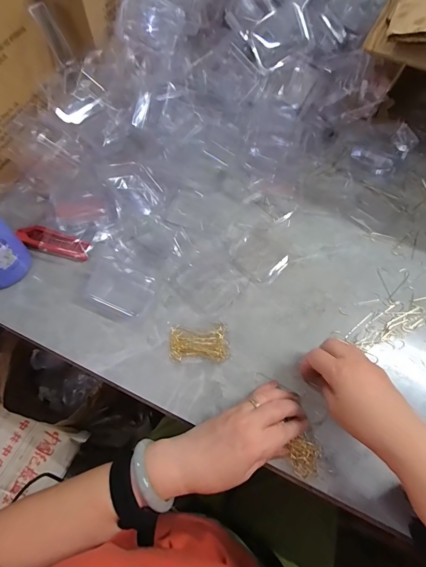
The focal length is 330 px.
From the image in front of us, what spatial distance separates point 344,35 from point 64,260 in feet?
1.96

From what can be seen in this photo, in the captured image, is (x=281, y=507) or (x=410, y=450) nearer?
(x=410, y=450)

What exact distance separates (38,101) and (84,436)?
0.59 metres

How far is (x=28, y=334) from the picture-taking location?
43.1 centimetres

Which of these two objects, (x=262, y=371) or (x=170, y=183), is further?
(x=170, y=183)

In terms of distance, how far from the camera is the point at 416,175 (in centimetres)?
56.0

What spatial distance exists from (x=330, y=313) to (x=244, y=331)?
0.386 ft

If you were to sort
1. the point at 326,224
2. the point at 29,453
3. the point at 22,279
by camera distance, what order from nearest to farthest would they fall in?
the point at 22,279 < the point at 326,224 < the point at 29,453

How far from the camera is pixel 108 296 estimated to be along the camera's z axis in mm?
441

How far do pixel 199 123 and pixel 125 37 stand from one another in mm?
158

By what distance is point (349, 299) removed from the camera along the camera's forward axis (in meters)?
0.45

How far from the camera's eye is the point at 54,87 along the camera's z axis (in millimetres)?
519

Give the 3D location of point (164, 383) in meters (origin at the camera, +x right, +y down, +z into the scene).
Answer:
(-0.058, 0.119, 0.392)

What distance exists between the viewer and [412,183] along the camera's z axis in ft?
1.82

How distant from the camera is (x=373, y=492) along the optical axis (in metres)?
0.34

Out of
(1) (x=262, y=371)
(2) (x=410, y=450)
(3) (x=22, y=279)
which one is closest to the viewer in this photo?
(2) (x=410, y=450)

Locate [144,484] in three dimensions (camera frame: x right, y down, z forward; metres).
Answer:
(-0.064, 0.189, 0.309)

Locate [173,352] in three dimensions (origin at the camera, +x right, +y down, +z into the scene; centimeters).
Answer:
(-4.9, 8.5, 40.8)

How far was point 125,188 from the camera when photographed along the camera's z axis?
47.5 cm

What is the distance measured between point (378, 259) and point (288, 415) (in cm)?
27.2

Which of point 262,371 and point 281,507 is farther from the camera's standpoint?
point 281,507

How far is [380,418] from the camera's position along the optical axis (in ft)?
0.99

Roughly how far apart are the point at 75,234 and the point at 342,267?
1.272ft
